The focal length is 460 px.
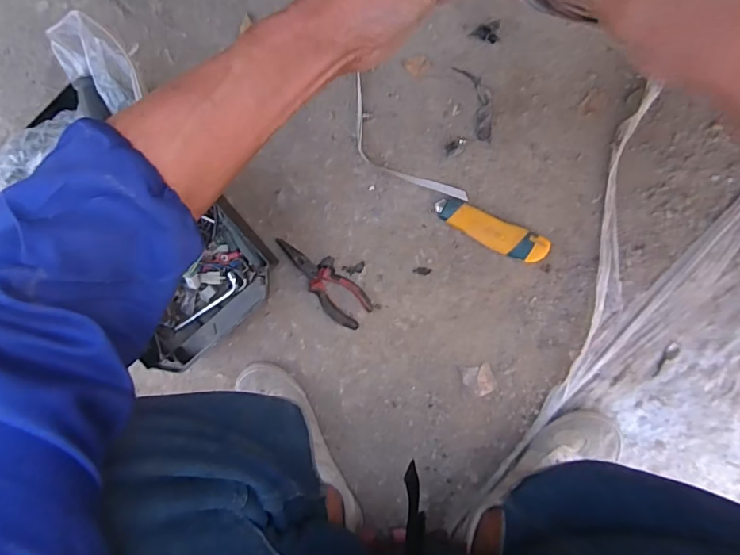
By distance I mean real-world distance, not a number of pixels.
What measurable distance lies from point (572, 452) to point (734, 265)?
338mm

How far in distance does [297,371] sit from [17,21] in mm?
625

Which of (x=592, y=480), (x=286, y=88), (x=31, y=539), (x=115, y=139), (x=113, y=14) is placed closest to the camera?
(x=31, y=539)

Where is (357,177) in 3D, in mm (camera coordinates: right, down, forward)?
(-20, -135, 636)

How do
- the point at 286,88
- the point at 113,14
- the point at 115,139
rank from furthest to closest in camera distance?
the point at 113,14 → the point at 286,88 → the point at 115,139

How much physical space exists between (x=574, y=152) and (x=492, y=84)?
14.2 centimetres

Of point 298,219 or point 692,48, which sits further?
point 298,219

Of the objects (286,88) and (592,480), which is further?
(592,480)

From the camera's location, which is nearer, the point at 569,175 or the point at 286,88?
the point at 286,88

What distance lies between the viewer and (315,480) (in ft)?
1.761

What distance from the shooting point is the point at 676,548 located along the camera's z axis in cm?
34.1

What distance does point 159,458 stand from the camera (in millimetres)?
249

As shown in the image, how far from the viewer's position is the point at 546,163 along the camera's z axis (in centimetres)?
64.3

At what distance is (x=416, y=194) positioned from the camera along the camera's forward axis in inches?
25.20

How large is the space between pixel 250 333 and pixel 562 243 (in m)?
0.447

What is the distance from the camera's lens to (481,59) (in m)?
0.635

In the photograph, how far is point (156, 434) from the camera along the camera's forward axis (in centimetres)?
28.1

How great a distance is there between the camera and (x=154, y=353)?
0.573m

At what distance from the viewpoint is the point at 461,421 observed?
0.660m

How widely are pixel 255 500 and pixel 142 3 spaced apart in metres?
0.653

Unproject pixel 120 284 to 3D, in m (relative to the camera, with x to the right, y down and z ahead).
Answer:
(-0.146, 0.004, 0.260)

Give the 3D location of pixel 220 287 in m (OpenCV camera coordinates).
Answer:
(-0.208, 0.014, 0.626)

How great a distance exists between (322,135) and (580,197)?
1.166 ft
